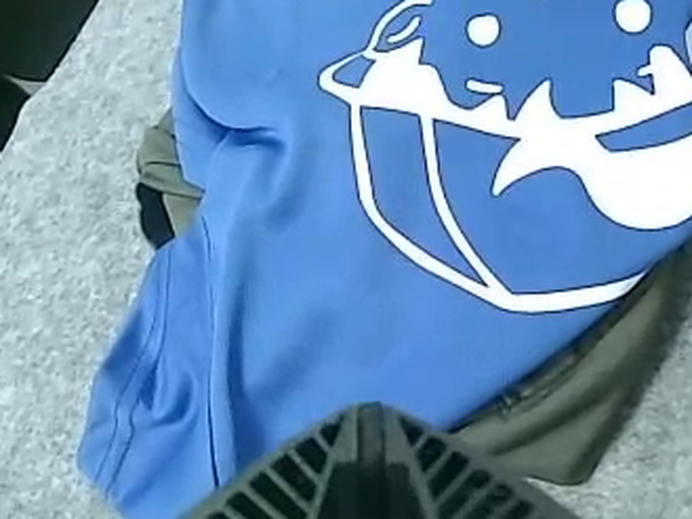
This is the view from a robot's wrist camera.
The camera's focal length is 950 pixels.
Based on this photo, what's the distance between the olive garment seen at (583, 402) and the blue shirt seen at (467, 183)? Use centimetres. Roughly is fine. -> 7 centimetres
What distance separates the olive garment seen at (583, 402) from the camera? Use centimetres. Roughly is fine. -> 25 centimetres
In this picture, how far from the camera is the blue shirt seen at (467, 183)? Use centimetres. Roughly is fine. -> 26 centimetres
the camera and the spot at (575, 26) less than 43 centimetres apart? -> Yes
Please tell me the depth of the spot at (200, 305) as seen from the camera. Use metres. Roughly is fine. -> 0.31 metres
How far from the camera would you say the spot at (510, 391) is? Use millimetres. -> 252 millimetres
